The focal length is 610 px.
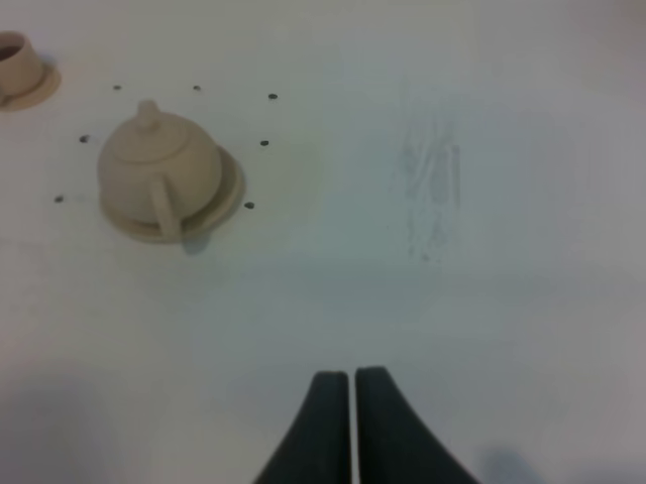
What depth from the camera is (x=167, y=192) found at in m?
0.430

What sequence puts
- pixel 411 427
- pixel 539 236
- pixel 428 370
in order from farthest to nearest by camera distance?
pixel 539 236 > pixel 428 370 > pixel 411 427

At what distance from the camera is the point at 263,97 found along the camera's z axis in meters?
0.561

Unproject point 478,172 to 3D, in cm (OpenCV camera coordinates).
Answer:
(12.3, -5.7, 49.5)

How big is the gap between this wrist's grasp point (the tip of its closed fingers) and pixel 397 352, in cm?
28.4

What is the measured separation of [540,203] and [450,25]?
0.240 m

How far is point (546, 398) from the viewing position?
37.5 cm

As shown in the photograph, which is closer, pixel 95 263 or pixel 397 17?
pixel 95 263

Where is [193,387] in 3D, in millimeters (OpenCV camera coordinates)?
(-83, 91, 389)

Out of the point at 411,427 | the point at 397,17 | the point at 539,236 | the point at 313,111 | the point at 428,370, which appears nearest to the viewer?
the point at 411,427

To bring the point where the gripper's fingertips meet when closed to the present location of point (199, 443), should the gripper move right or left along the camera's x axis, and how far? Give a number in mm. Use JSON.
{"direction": "left", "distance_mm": 77}

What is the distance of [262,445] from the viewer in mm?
363

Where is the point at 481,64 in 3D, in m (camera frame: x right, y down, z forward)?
(0.146, -0.167, 0.577)

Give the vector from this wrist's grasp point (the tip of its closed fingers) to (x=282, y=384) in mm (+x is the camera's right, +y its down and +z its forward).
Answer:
(-30, 59, 267)

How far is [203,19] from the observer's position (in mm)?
637

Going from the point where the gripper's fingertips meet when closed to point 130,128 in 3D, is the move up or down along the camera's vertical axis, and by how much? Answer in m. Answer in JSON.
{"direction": "up", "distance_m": 0.111}

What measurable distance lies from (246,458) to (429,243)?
0.199 metres

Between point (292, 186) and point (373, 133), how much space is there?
90mm

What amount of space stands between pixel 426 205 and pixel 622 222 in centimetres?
14.2

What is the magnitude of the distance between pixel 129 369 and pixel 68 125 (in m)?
0.259

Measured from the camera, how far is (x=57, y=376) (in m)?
0.399

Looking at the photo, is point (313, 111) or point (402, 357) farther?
point (313, 111)

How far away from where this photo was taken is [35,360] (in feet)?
1.335

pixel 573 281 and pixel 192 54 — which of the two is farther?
pixel 192 54

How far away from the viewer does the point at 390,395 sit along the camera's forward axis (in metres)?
0.102

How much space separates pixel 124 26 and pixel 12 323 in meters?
0.349

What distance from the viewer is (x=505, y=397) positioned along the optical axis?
0.376 m
